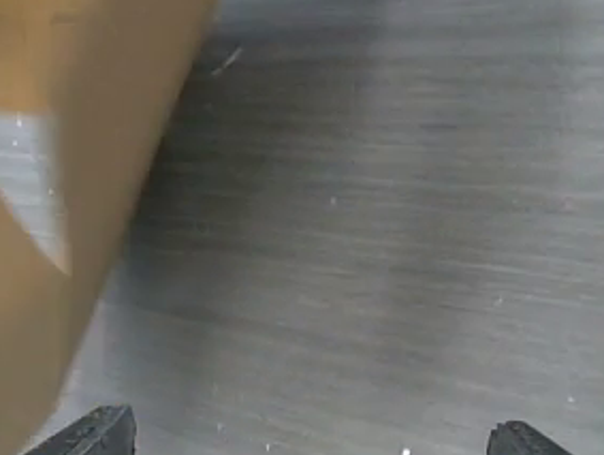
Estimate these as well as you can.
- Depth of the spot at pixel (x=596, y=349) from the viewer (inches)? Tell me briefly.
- The distance from the camera to the spot at pixel (x=596, y=349) is 13.3 inches.
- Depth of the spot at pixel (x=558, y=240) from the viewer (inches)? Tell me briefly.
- The distance from the camera to the spot at pixel (x=558, y=240) is 14.0 inches.
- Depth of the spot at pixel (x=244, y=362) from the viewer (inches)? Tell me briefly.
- The distance from the camera to the spot at pixel (x=244, y=362) is 17.3 inches.
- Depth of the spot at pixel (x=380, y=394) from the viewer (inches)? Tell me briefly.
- The distance from the camera to the spot at pixel (x=380, y=394) is 15.4 inches.
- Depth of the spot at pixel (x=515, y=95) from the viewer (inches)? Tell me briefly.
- The distance from the camera to the spot at pixel (x=515, y=95) is 14.9 inches.
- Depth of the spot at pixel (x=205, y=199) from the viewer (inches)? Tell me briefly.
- The distance from the camera to the spot at pixel (x=205, y=199) is 18.7 inches.
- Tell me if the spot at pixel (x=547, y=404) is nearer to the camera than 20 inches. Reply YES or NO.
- YES
